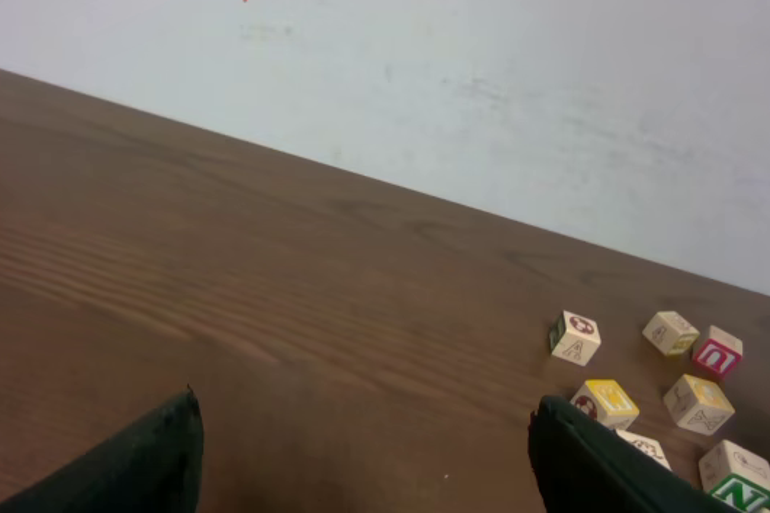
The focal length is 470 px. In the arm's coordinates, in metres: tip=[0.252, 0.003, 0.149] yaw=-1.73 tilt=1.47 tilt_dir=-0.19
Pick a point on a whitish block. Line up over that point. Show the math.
Whitish block: at (699, 406)
Where the gripper would land: below the picture
Gap right in the picture ≈ 0.300 m
Gap up in the picture ≈ 0.178 m
Picture right, in the arm's axes = (cos(yaw), sin(yaw)) = (cos(-1.73), sin(-1.73)) = (-0.159, -0.987)
Picture up, in the arm's axes = (-sin(yaw), cos(yaw)) = (0.987, -0.159)
Move = gap right × picture right + gap up × picture up = 0.300 × (-0.159, -0.987) + 0.178 × (0.987, -0.159) = (0.128, -0.324) m
Target = tip + move = (0.252, 0.003) + (0.128, -0.324) = (0.380, -0.321) m
Distance to move = √(0.128² + (-0.324)²) = 0.348 m
Lined up to begin with (within 0.02 m)? 0.348 ≥ 0.02, so no
